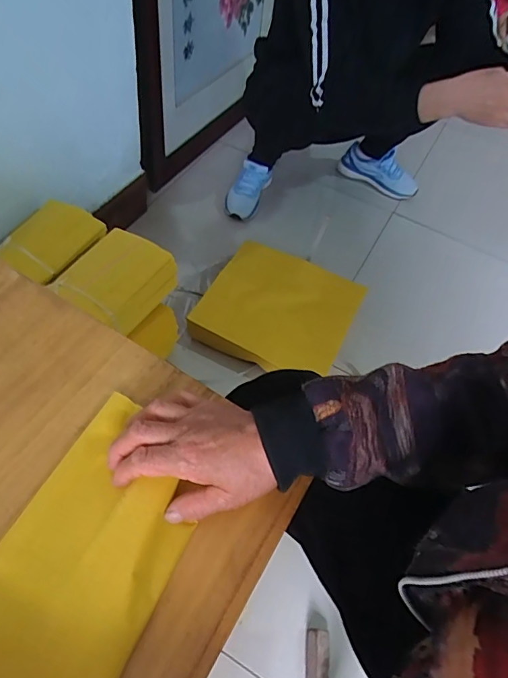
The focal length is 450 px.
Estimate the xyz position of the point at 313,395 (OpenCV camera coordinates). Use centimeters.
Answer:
(4.3, 4.3, 34.2)

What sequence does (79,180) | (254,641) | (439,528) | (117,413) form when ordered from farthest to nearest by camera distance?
(79,180) → (254,641) → (117,413) → (439,528)

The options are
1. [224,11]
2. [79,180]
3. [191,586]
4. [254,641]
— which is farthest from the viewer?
[224,11]

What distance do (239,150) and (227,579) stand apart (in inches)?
49.92

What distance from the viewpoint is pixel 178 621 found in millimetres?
306

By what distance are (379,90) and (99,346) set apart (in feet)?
3.116

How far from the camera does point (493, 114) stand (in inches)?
28.99

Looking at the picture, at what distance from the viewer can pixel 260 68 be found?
114.1cm

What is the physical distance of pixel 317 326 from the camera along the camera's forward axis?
104.1 centimetres

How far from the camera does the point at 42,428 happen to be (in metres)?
0.372

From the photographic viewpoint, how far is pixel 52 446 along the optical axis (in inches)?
14.41

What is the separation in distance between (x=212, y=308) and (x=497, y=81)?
0.606 meters

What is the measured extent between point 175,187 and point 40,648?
1141mm

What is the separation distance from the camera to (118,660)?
0.284 meters

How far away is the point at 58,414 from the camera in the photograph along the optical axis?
1.252ft

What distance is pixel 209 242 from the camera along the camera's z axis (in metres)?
1.204

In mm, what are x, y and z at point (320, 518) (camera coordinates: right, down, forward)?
(62, 173, 432)

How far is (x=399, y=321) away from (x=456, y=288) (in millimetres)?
180

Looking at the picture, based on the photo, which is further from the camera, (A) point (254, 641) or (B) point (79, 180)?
(B) point (79, 180)

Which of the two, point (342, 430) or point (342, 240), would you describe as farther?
point (342, 240)

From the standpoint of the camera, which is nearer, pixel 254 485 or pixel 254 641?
pixel 254 485

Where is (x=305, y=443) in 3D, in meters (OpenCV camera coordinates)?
(0.035, 0.075, 0.324)

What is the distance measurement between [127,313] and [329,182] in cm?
87.4
